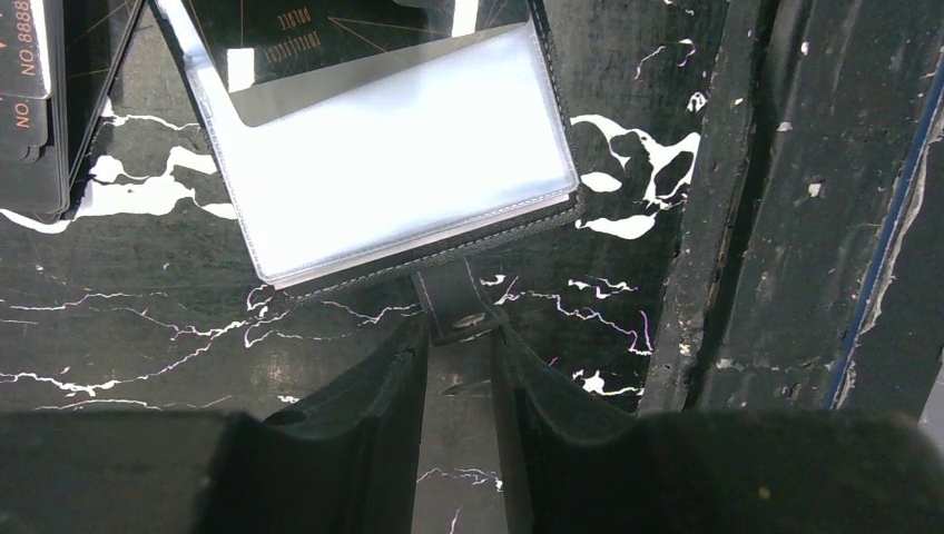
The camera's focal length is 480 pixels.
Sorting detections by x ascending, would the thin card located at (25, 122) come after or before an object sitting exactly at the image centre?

before

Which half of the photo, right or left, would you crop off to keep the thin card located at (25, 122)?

right

